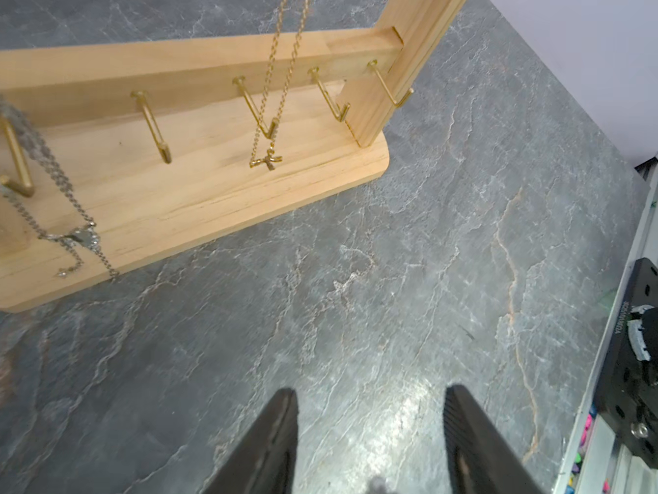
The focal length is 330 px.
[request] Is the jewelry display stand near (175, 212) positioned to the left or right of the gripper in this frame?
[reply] Left for the jewelry display stand near (175, 212).
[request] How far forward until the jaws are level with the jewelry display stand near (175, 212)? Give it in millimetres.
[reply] That'd be 108 millimetres.
